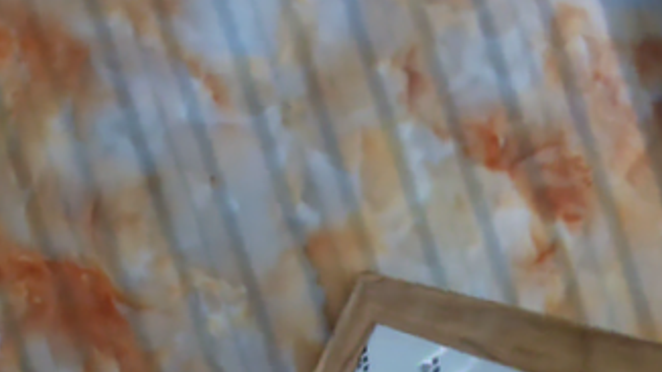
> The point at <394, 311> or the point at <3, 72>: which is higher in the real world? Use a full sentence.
Of the point at <394, 311> and the point at <3, 72>, the point at <394, 311> is higher.
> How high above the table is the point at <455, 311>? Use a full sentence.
Measured up from the table, the point at <455, 311> is at 10.4 cm.
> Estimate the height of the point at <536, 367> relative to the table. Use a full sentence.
Measured up from the table, the point at <536, 367> is at 17.2 cm.
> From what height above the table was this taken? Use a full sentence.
The lens's height over the table is 61.4 cm.
